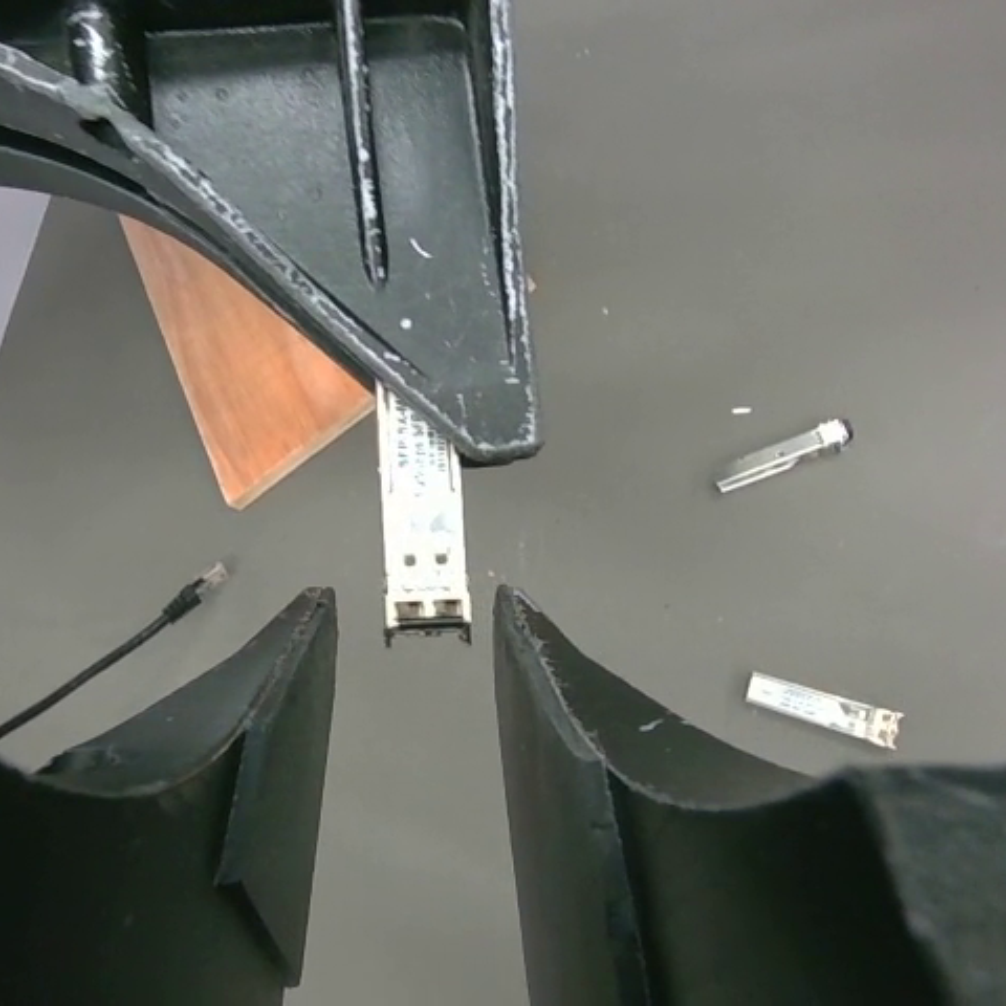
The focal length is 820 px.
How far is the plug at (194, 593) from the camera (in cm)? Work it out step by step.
Real span ≈ 4.3 cm
Opposite edges: (167, 614), (225, 569)
Span in pixels = √((225 − 167)² + (614 − 569)²) = 73 px
Distance = focal length × real span ÷ span in pixels = 820 × 4.3 ÷ 73 = 48.3 cm
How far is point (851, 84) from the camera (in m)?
0.40
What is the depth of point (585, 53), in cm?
47.5
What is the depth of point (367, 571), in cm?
45.4
